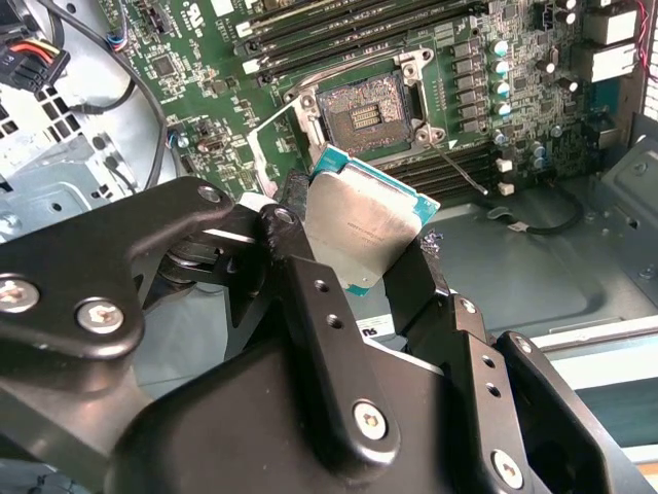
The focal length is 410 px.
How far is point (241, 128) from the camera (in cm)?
29.5
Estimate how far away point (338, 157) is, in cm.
14.0
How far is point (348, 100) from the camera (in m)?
0.28
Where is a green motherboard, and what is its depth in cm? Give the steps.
Location: (392, 81)
Opposite edges: (159, 99), (591, 99)
Span in the image = 591 − 159 = 432 px
Actual span ≈ 29.9 cm
Depth = focal length × actual span ÷ span in the image = 410 × 29.9 ÷ 432 = 28.4 cm
